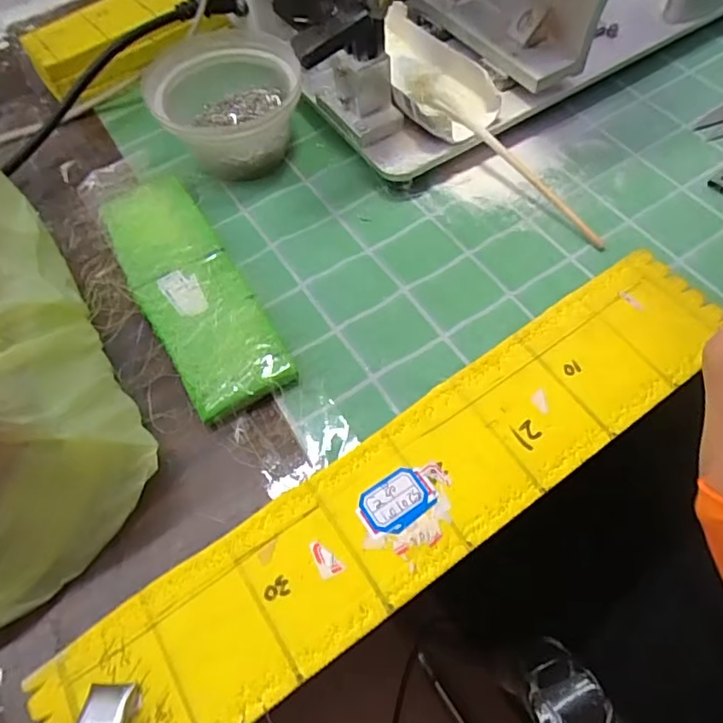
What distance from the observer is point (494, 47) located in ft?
1.178

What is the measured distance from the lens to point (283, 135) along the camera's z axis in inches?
14.51

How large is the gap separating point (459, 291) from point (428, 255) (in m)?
0.032

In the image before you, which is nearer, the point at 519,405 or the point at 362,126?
the point at 519,405

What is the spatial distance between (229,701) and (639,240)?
31.9cm

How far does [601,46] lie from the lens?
1.273 ft

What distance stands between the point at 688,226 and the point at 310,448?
26.3 centimetres

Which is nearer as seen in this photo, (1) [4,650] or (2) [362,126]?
(1) [4,650]

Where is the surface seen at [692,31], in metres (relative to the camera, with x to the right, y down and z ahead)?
(0.241, -0.240, 0.396)

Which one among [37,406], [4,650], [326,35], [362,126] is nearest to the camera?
[37,406]

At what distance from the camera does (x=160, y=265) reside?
0.327 m

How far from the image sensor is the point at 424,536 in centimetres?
22.9

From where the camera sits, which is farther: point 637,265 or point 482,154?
point 482,154

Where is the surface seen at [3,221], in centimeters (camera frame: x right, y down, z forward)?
(-18.7, -7.3, 28.5)

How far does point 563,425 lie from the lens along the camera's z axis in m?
0.249

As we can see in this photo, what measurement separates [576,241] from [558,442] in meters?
0.145

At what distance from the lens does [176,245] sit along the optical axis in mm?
334

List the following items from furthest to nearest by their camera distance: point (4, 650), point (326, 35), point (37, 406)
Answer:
point (326, 35) > point (4, 650) > point (37, 406)

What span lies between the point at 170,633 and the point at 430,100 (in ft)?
1.130

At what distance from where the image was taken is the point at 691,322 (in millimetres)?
270

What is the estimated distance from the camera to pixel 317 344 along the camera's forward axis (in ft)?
1.010

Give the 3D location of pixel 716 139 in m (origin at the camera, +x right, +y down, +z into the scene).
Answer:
(0.237, -0.148, 0.363)

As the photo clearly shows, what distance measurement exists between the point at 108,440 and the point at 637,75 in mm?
423
